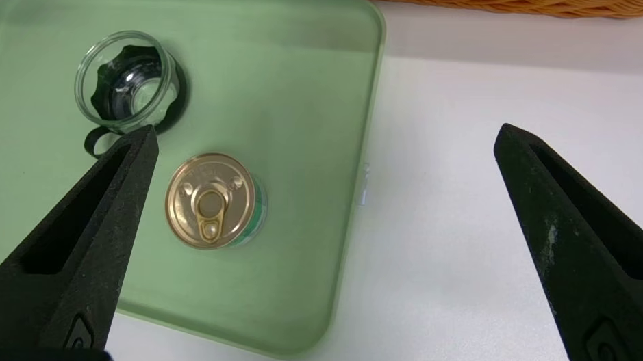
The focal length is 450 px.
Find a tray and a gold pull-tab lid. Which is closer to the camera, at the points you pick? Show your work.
Tray: at (274, 50), depth ≈ 35.9 cm
Gold pull-tab lid: at (211, 204), depth ≈ 30.2 cm
Compare the depths: 30.2 < 35.9
Closer to the camera: gold pull-tab lid
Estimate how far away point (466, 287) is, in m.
0.284
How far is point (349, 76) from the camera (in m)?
0.338
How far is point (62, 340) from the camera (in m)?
0.067
